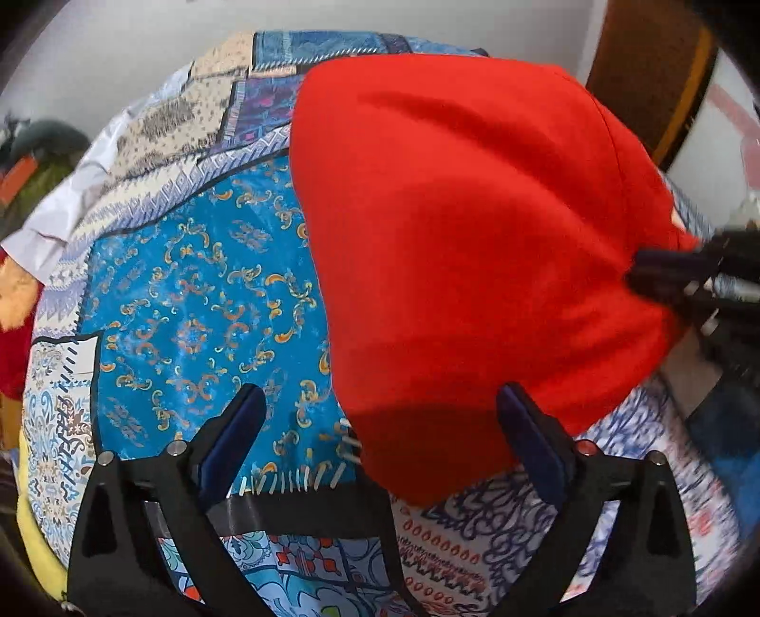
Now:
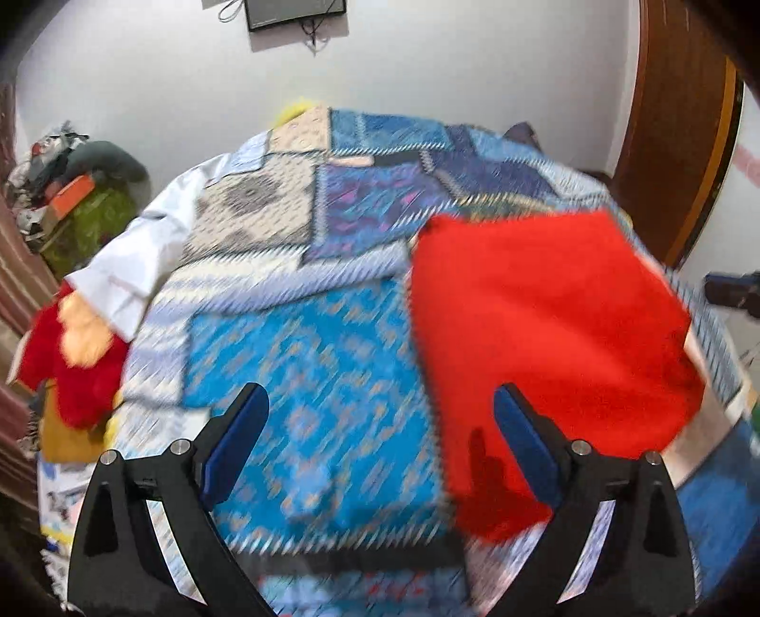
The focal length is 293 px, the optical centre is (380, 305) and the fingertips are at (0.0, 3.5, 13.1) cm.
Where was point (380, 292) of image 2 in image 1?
[278, 166]
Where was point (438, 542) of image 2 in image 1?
[347, 489]
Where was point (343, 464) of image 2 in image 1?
[235, 383]
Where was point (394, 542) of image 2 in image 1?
[294, 483]
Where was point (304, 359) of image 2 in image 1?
[194, 262]
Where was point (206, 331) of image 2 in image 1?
[105, 254]
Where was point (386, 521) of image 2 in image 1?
[284, 459]
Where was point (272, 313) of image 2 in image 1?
[167, 218]
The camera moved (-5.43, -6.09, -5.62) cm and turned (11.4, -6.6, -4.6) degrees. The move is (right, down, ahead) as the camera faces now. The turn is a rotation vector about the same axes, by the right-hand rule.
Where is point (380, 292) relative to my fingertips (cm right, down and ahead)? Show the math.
Match in image 1: (278, 166)
Lens distortion: too large to triangulate
Depth ≈ 30.4 cm
Right of the camera = (x - centre x) · depth / focal length = (380 - 380) · 30.4 / 293 = 0.0 cm
Down from the camera = (y - centre y) · depth / focal length = (292 - 305) · 30.4 / 293 = -1.3 cm
From the fingertips = (right, down, depth) - fingertips = (0.0, -1.3, 30.4) - (0.0, 3.5, 13.1) = (0.0, -4.8, 17.3) cm
Between the fingers? no
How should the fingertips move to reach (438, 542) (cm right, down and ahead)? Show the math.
Match in image 1: (347, 489)
Lens distortion: too large to triangulate
Depth ≈ 16.2 cm
Right of the camera ≈ 4.3 cm
Down from the camera ≈ 17.7 cm
From the fingertips = (right, down, depth) - fingertips = (4.3, 17.7, 16.2) - (0.0, 3.5, 13.1) = (4.3, 14.2, 3.1) cm
Between the fingers? no
